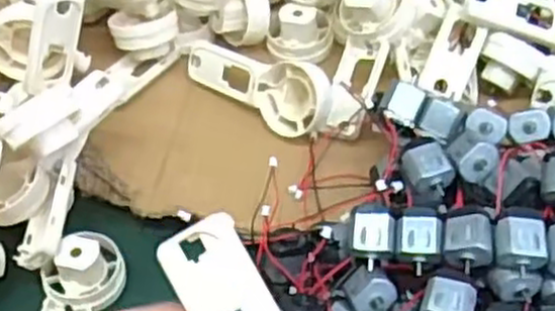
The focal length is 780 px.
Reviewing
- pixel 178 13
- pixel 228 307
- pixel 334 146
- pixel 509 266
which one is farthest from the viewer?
pixel 178 13

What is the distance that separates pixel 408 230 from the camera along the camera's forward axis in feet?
1.072

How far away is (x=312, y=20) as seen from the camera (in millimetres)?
455

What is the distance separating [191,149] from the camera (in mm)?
423

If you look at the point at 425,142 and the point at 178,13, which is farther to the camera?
the point at 178,13

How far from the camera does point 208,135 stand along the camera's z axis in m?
0.428

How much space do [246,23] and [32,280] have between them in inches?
7.41

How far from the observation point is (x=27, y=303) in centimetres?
37.3

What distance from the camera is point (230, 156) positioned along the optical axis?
0.419m

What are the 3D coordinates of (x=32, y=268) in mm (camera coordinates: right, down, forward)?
(-118, 55, 371)

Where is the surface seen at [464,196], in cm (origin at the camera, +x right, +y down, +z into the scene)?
(8.4, 1.8, 35.4)

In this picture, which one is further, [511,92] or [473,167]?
[511,92]

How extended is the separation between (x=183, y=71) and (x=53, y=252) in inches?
5.74

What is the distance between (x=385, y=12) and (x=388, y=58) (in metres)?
0.025

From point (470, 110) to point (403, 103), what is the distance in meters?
0.032

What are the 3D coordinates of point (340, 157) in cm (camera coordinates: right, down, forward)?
(3.3, 0.1, 41.2)

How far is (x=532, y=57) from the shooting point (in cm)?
41.8

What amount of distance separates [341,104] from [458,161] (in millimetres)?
95

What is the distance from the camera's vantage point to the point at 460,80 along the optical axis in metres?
0.416

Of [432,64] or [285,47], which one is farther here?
[285,47]

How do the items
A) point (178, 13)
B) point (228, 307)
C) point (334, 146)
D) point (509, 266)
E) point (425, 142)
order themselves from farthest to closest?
1. point (178, 13)
2. point (334, 146)
3. point (425, 142)
4. point (509, 266)
5. point (228, 307)

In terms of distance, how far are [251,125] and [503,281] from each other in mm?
167

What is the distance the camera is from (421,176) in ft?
1.130
